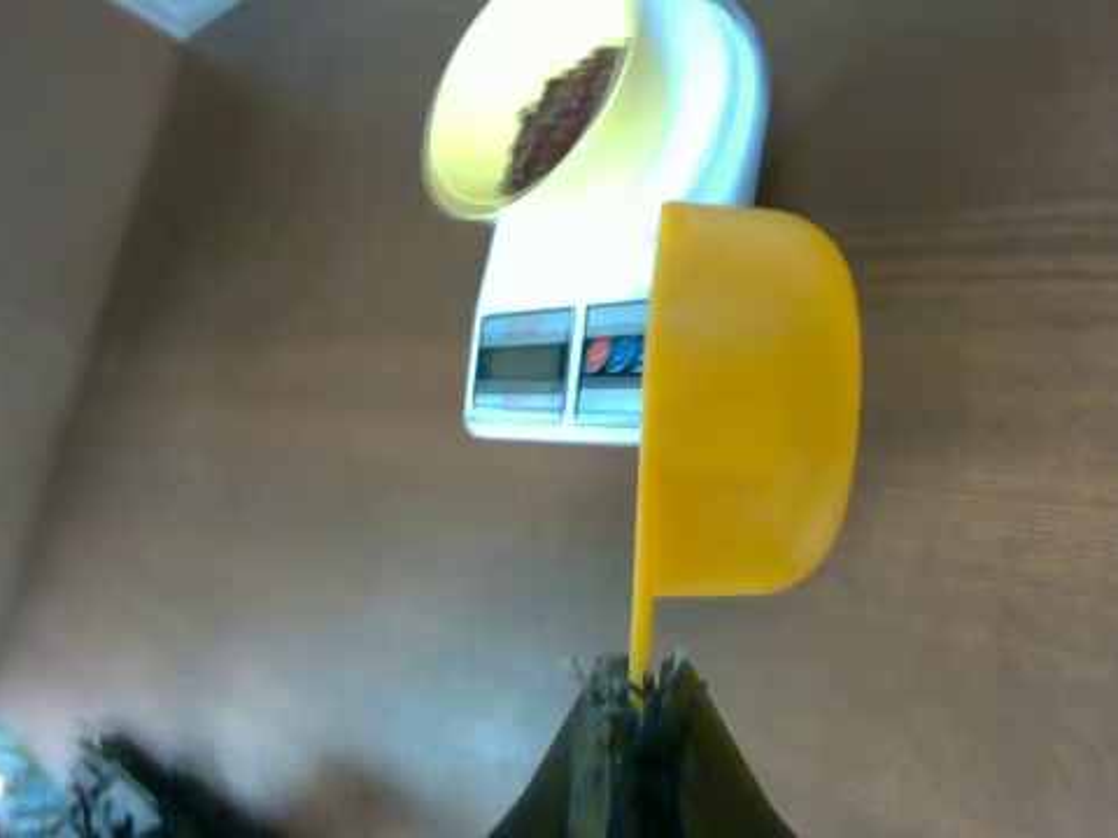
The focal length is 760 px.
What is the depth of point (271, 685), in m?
0.473
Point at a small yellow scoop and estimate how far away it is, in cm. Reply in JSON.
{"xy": [751, 329], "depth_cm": 10.1}
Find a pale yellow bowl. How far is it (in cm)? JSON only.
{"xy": [529, 36], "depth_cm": 35.2}
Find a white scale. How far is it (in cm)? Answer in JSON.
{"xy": [564, 287], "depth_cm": 36.1}
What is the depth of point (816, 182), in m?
0.318
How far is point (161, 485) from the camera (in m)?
0.651
